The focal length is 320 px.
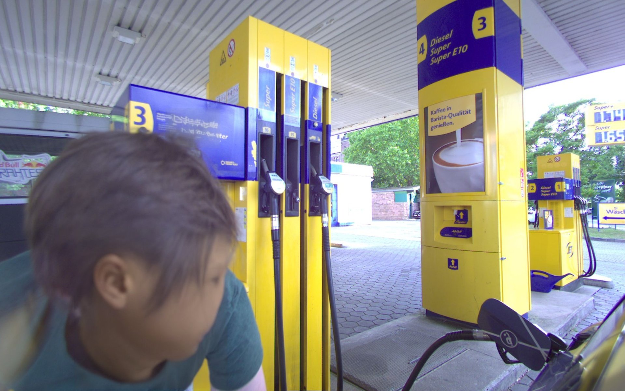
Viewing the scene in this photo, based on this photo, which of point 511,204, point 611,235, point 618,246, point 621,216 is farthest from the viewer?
point 621,216

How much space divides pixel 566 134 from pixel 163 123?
28.5 m

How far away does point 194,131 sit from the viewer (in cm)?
127

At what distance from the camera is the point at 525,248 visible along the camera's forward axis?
214 inches

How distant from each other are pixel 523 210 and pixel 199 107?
370cm

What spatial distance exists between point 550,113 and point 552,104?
3.88 ft

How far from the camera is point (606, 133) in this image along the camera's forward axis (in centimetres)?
1633

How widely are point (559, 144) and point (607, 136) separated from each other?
638cm

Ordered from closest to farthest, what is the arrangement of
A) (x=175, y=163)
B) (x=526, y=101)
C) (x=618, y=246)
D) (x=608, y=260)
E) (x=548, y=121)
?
(x=175, y=163) → (x=526, y=101) → (x=608, y=260) → (x=618, y=246) → (x=548, y=121)

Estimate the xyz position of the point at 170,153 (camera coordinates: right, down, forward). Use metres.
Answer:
(-0.51, -0.14, 1.20)

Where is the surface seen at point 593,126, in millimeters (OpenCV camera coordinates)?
(14657, -3208, 16599)

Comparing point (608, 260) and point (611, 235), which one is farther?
point (611, 235)

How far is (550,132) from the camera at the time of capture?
23.4 m

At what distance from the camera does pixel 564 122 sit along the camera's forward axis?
80.0 ft

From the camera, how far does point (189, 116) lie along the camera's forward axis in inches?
50.1

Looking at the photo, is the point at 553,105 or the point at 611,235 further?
the point at 553,105

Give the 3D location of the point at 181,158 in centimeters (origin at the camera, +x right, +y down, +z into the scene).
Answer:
(-48, -12, 122)

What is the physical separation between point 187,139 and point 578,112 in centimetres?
2878

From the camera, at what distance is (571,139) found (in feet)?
71.7

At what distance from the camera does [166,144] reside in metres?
1.20

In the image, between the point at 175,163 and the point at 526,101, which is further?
the point at 526,101

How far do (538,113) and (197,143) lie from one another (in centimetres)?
2848

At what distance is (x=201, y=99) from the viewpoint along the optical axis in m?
1.29
